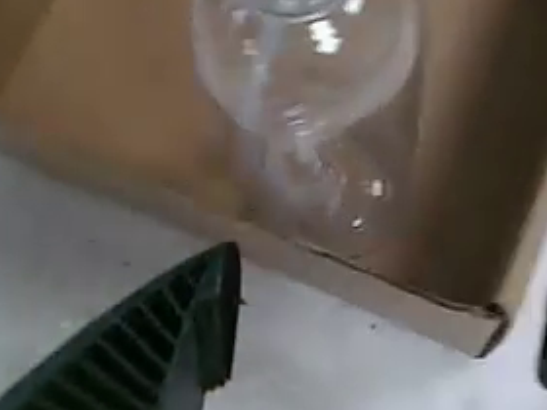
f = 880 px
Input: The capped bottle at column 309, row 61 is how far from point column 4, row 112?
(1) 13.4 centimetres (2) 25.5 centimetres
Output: 1
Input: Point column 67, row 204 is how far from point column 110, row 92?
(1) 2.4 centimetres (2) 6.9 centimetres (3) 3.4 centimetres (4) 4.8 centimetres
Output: 3
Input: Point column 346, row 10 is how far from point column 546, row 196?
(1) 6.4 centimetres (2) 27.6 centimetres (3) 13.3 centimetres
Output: 1
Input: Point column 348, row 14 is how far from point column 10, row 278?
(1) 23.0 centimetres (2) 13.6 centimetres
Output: 2
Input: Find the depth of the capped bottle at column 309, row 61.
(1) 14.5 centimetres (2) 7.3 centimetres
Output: 1
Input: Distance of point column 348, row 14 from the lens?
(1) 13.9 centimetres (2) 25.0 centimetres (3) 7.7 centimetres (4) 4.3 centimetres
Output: 1
